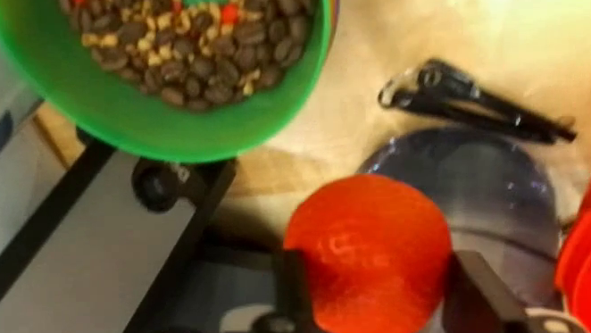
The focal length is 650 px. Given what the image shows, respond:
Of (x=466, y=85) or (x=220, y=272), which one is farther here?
(x=220, y=272)

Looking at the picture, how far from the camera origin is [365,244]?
0.157 meters

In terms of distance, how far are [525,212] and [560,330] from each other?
0.440 feet

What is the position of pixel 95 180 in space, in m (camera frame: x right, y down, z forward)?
(-0.080, 0.006, 0.257)

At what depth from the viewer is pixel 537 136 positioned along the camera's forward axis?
10.71 inches

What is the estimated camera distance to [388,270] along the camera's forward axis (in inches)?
6.14

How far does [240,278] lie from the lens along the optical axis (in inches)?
11.44

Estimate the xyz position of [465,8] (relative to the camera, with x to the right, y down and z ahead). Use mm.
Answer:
(62, -58, 251)

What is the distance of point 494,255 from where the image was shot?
0.232 metres

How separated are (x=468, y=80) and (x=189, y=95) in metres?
0.109

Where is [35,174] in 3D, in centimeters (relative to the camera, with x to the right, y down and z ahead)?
(-13.4, 0.4, 33.2)

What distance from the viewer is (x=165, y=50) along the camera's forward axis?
24.9 cm

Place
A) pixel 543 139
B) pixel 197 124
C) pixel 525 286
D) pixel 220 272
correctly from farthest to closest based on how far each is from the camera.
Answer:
pixel 220 272 > pixel 543 139 > pixel 197 124 > pixel 525 286

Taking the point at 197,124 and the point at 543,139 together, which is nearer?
the point at 197,124

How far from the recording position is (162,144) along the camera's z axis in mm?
243

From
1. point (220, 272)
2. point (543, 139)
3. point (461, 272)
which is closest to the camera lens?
point (461, 272)

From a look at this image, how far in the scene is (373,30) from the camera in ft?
0.870

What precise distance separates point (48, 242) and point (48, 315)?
27 mm

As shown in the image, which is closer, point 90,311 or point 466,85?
point 90,311

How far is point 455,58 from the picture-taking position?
0.264 metres

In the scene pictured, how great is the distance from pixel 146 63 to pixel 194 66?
0.064 ft

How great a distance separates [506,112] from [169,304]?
16.0 centimetres
